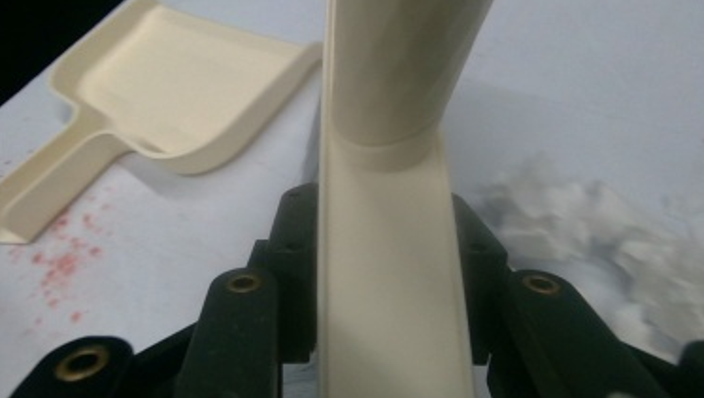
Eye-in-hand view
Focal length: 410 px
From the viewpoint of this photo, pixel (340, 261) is 0.080m away.
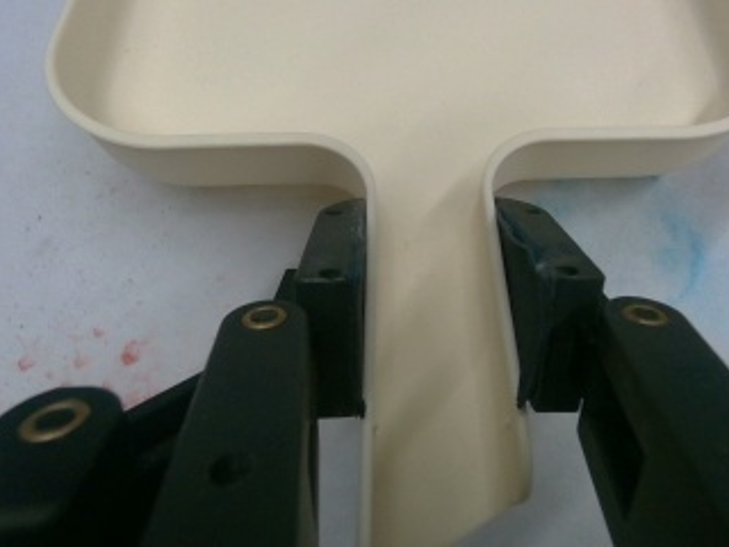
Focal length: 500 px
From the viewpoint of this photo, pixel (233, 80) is 0.122m away.
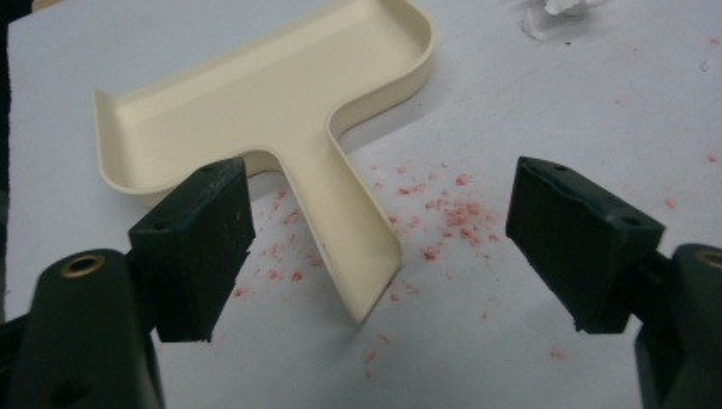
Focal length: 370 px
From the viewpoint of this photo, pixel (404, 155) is 0.169m away.
